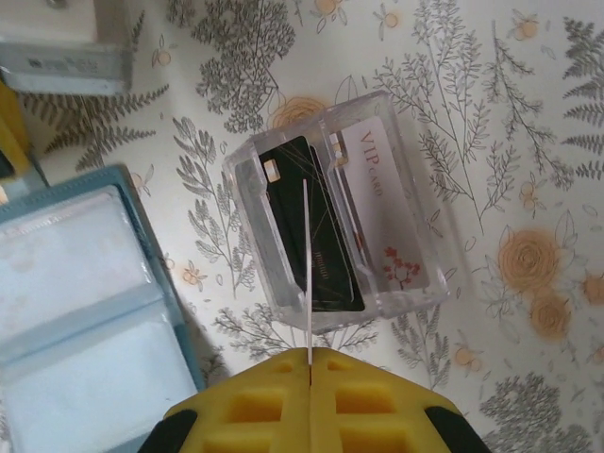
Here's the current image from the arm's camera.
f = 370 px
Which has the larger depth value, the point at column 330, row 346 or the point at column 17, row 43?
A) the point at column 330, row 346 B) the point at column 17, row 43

A

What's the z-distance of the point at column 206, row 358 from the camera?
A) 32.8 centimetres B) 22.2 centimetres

B

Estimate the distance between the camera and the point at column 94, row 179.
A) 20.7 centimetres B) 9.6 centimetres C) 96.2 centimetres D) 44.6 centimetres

A

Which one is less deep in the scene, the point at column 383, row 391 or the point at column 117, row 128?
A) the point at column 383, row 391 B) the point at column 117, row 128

A

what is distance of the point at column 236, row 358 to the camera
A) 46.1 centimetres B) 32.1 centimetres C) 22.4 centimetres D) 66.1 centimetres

C

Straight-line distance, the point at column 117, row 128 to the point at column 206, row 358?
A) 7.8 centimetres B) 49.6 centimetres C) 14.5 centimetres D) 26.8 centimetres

C

